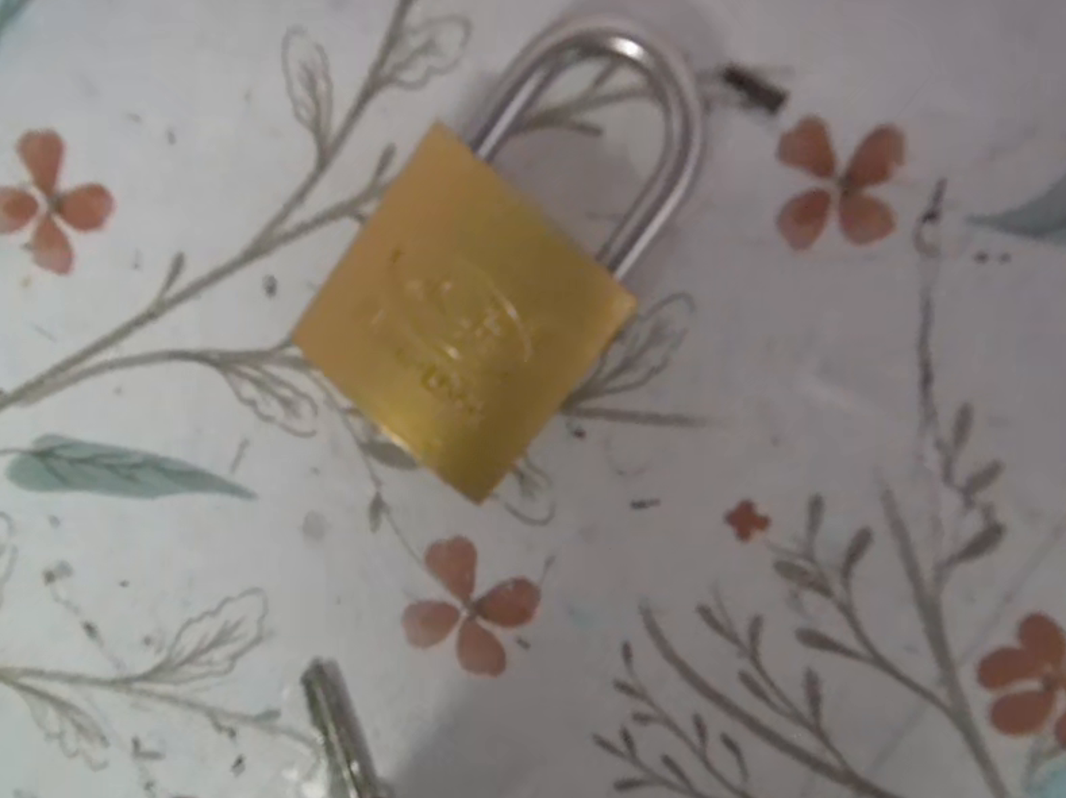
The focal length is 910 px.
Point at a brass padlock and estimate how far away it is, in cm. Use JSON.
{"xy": [465, 313], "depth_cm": 8.4}
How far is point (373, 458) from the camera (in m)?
0.098
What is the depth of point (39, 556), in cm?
10.7
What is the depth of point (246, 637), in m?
0.104
